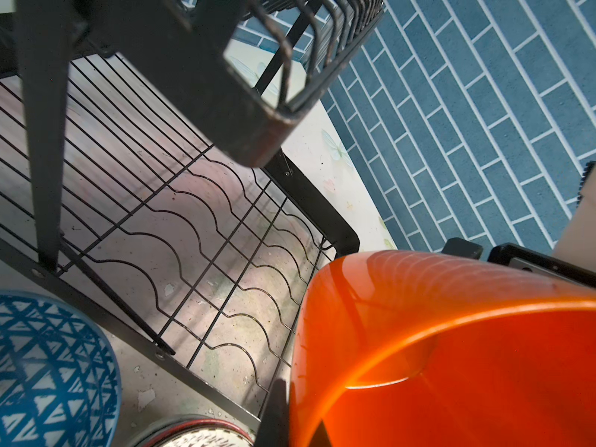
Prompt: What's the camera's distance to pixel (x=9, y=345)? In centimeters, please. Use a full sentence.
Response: Pixel (x=9, y=345) lies at roughly 13.9 cm from the camera.

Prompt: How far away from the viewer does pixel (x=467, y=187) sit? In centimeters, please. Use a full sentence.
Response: The camera depth at pixel (x=467, y=187) is 56.6 cm.

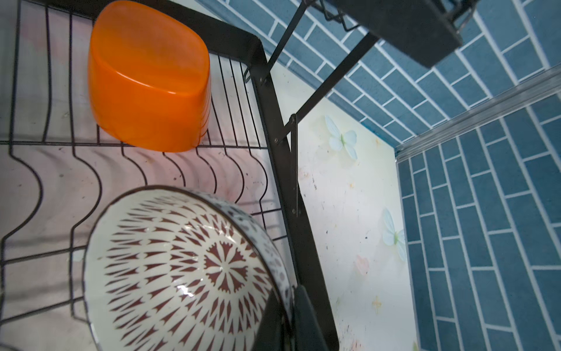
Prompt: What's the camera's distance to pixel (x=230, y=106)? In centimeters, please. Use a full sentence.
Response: Pixel (x=230, y=106) lies at roughly 30.5 cm from the camera.

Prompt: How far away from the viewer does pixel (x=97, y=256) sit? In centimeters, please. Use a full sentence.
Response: The camera depth at pixel (x=97, y=256) is 10.4 cm.

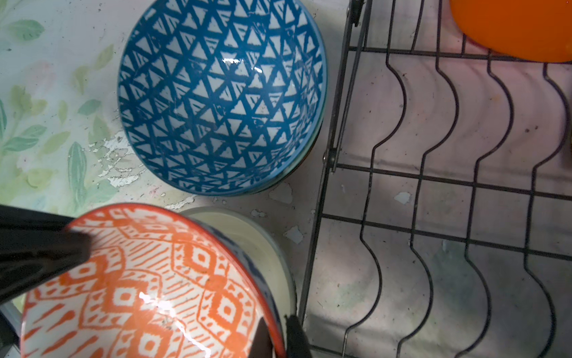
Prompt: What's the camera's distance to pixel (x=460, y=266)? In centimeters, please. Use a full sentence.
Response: Pixel (x=460, y=266) lies at roughly 17.2 cm from the camera.

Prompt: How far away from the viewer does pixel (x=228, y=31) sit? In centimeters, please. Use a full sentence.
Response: The camera depth at pixel (x=228, y=31) is 15.6 cm.

